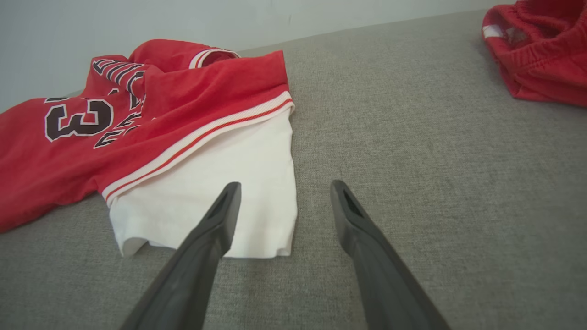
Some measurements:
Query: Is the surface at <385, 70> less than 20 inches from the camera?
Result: Yes.
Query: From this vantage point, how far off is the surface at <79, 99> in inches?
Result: 8.3 inches.
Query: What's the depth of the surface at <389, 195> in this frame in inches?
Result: 4.8 inches.
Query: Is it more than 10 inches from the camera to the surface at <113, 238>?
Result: No.
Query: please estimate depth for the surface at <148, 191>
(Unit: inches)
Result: 5.6 inches.
